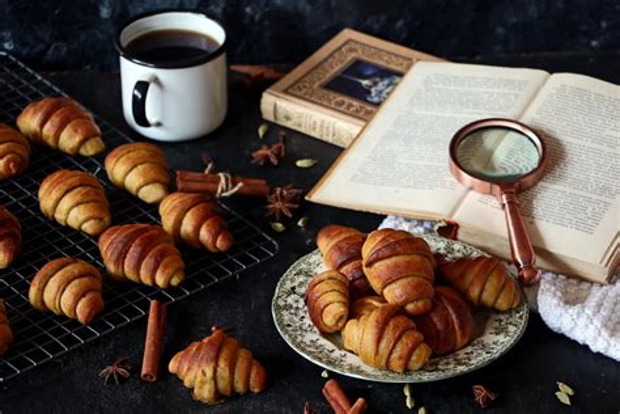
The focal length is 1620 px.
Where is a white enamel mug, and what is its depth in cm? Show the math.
Position in the image: (173, 80)
Edge pixels: (168, 11), (179, 140)
Span in pixels = sqrt((179 - 168)^2 + (140 - 11)^2) = 129 px
True span: about 11.1 cm
Distance = focal length * true span / span in pixels = 1620 * 11.1 / 129 = 139.4 cm
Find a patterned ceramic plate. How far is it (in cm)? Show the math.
Position in the image: (351, 366)
Edge pixels: (275, 319), (518, 337)
Span in pixels = sqrt((518 - 275)^2 + (337 - 319)^2) = 244 px
True span: about 17.8 cm
Distance = focal length * true span / span in pixels = 1620 * 17.8 / 244 = 118.2 cm
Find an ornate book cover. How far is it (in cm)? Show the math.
Position in the image: (339, 87)
Edge pixels: (271, 121), (415, 50)
Span in pixels = sqrt((415 - 271)^2 + (121 - 50)^2) = 161 px
True span: about 14.4 cm
Distance = focal length * true span / span in pixels = 1620 * 14.4 / 161 = 144.9 cm
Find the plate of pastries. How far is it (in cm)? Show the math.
Position in the image: (398, 307)
Edge pixels: (275, 299), (526, 315)
Span in pixels = sqrt((526 - 275)^2 + (315 - 299)^2) = 252 px
True span: about 18.3 cm
Distance = focal length * true span / span in pixels = 1620 * 18.3 / 252 = 117.6 cm
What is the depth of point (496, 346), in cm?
116.7
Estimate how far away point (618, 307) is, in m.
1.215
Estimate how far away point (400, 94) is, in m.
1.402
